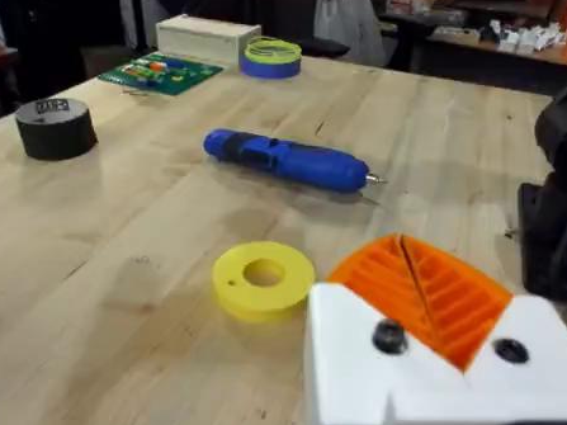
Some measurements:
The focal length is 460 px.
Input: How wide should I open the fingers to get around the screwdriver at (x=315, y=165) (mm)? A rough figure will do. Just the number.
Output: 43
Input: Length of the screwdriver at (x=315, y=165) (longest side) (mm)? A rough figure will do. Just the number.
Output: 228
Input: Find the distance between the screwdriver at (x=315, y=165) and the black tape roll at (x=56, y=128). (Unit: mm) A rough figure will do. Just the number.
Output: 314
